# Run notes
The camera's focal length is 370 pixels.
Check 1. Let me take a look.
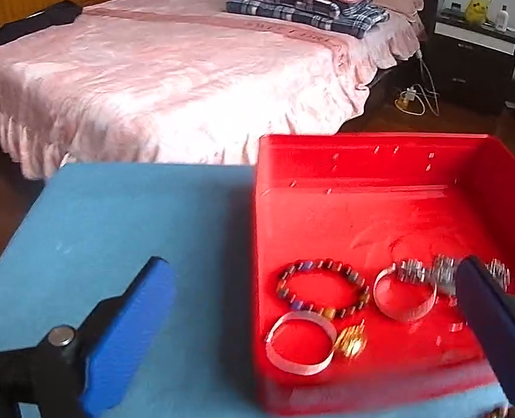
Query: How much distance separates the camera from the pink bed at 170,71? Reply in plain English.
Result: That's 30.5 inches.
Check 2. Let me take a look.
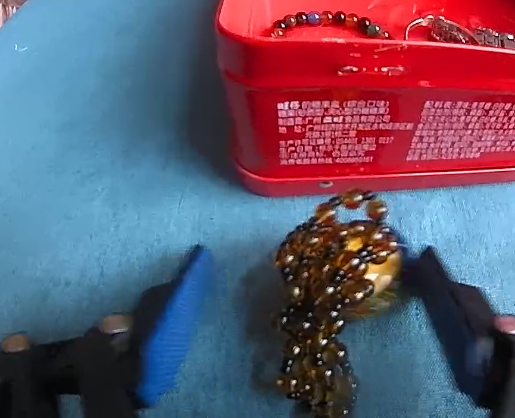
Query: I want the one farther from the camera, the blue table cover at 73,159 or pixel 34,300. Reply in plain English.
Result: The blue table cover at 73,159 is more distant.
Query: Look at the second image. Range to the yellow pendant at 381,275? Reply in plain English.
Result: Looks like 3.7 inches.
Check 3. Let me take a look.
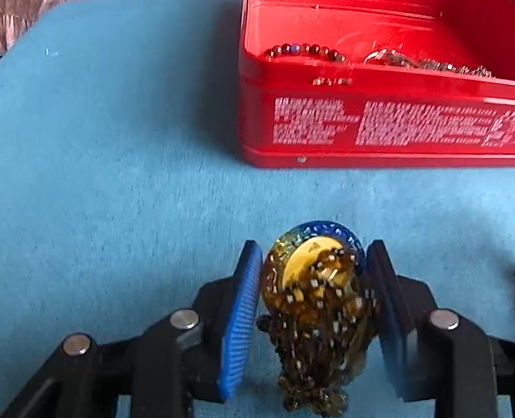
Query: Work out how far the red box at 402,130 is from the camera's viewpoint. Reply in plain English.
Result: Maybe 6.9 inches.
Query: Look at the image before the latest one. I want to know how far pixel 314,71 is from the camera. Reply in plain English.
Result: Maybe 3.4 inches.
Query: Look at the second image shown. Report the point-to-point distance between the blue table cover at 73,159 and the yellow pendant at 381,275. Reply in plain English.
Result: About 5.6 inches.
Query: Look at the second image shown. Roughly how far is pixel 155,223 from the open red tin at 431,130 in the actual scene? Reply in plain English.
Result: About 4.1 inches, straight-line.
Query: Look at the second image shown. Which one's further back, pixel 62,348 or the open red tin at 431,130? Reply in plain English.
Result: That's the open red tin at 431,130.
